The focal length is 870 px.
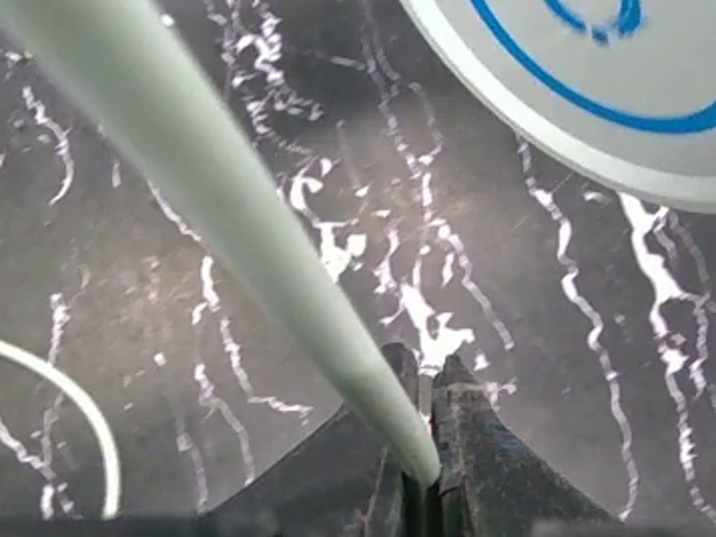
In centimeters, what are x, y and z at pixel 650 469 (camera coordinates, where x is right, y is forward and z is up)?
(11.6, 33.4, -8.0)

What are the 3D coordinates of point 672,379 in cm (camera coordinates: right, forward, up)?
(12.8, 34.0, -4.5)

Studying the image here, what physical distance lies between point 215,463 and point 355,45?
0.526ft

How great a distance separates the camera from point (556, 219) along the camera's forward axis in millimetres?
337

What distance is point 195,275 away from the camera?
0.307 m

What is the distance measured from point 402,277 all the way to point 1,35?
0.160 m

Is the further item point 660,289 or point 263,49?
point 660,289

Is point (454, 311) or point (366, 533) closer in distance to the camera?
point (366, 533)

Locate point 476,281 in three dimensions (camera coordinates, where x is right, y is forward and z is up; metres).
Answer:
(0.046, 0.328, -0.005)

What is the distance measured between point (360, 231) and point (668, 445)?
15.0 cm

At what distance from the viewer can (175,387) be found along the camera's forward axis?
0.301 m

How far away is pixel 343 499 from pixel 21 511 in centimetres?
23.4

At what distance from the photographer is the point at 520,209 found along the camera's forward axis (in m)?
0.335

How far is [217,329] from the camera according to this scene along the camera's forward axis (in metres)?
0.306

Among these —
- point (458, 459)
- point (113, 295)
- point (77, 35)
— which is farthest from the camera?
point (113, 295)

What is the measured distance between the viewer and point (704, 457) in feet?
1.113

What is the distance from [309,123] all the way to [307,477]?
242mm

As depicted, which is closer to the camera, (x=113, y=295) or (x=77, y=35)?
(x=77, y=35)

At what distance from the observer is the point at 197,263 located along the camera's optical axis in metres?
0.308

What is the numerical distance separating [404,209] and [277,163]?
1.94 inches

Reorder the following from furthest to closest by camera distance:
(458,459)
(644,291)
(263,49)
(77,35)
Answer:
(644,291) > (263,49) > (458,459) > (77,35)

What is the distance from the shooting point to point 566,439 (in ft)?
1.076

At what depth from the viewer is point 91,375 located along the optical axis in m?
0.296
